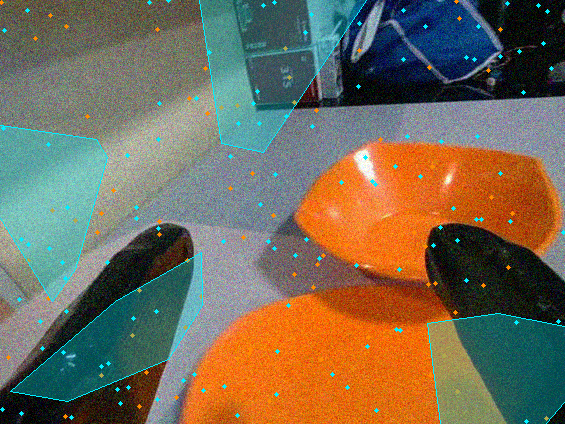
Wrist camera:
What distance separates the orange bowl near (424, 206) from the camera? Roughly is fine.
323 millimeters

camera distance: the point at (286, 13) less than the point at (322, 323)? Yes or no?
no

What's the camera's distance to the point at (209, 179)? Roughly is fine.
491 millimeters

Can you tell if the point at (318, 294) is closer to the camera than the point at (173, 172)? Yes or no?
yes

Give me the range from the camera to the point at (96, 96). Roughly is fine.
436 millimeters

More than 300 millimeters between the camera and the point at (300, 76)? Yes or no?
yes

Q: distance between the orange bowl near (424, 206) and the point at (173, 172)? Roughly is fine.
385 millimeters

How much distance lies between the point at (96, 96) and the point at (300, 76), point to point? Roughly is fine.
392 millimeters

